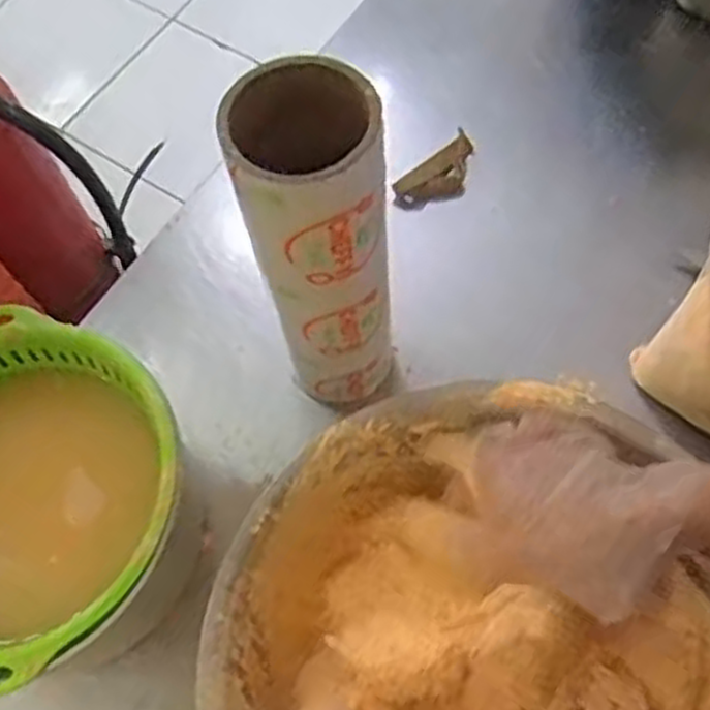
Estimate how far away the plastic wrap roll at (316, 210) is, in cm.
57.5
